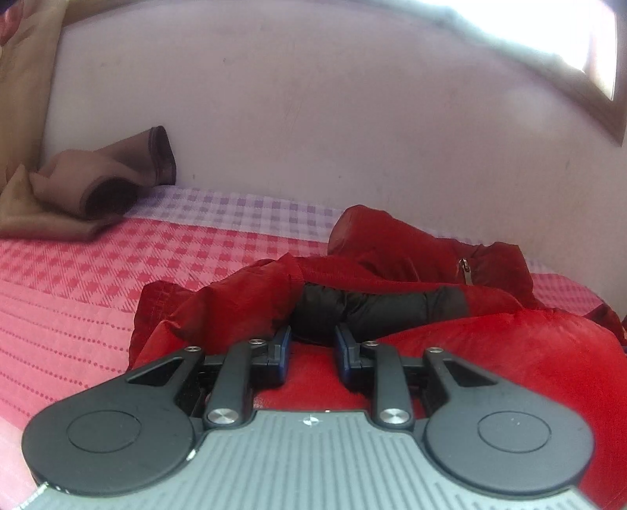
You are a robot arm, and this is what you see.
front-most of pixel column 275, row 23, the pink checked bed seen at column 78, row 298:
pink checked bed seen at column 78, row 298
Distance (the pink checked bed seen at column 78, row 298, pixel column 493, row 237) (m):
0.560
pixel column 106, row 70 farther than pixel column 112, row 306 by (m):
0.102
pixel column 129, row 300 camera distance (m):
0.227
